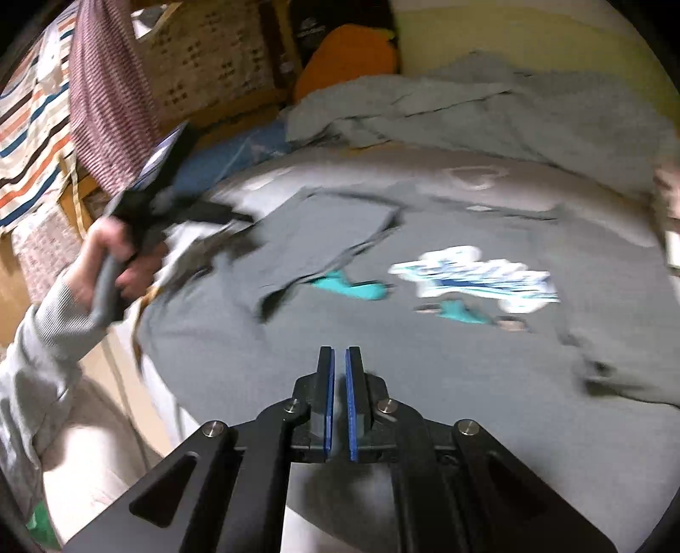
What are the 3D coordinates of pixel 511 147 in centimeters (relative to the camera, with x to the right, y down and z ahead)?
(36.0, -29.2, 40.3)

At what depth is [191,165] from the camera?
53.5 cm

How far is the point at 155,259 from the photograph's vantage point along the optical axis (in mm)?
210

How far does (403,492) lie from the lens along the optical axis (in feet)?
0.144

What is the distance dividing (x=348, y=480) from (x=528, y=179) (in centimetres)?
46.8

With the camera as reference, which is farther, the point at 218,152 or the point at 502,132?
the point at 218,152

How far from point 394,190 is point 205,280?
240mm

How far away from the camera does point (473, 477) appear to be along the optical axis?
0.045 meters

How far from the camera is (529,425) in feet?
0.303

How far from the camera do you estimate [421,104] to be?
54.6cm

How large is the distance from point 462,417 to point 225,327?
0.171 meters

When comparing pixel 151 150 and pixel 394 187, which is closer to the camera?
pixel 394 187

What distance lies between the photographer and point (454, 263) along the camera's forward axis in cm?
19.6

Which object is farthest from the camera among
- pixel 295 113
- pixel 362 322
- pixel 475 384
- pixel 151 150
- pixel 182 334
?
pixel 295 113

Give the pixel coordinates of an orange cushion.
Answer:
(349, 55)

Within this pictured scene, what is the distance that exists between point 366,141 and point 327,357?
24.76 inches

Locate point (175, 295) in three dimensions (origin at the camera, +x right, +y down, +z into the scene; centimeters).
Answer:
(-16.9, 0.9, 23.1)

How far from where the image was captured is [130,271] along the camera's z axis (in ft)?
0.616
